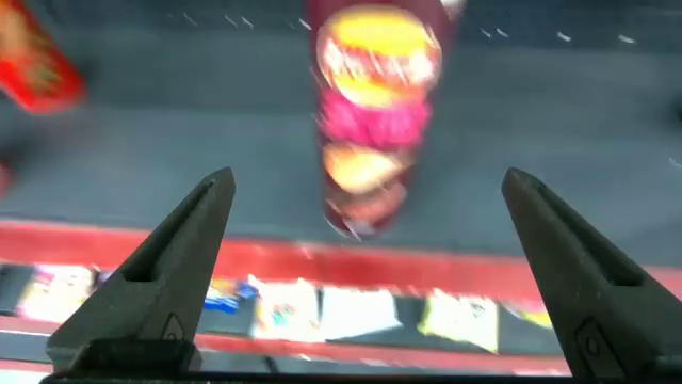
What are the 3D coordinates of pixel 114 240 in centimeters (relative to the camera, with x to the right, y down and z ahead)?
(-17.8, 3.6, 27.9)

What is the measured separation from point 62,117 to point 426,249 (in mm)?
373

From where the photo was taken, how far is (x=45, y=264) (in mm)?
296

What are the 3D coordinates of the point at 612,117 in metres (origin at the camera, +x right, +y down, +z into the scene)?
(0.286, -0.081, 0.369)

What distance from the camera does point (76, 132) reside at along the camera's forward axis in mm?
340

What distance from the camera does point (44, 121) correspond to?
349 mm

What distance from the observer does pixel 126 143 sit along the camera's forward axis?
332 millimetres

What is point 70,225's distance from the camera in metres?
0.280

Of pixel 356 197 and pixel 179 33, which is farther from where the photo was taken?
pixel 179 33

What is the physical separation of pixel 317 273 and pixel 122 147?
218mm

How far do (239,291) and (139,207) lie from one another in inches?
15.95

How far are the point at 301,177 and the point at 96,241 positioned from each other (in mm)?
171

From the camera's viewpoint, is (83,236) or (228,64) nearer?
(83,236)

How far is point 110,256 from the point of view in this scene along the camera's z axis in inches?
11.23

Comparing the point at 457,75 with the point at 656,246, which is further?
the point at 457,75

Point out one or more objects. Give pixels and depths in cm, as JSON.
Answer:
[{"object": "maroon chip can", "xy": [379, 117], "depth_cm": 18.1}]

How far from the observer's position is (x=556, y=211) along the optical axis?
9.9 cm

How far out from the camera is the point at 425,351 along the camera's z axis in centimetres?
64.0
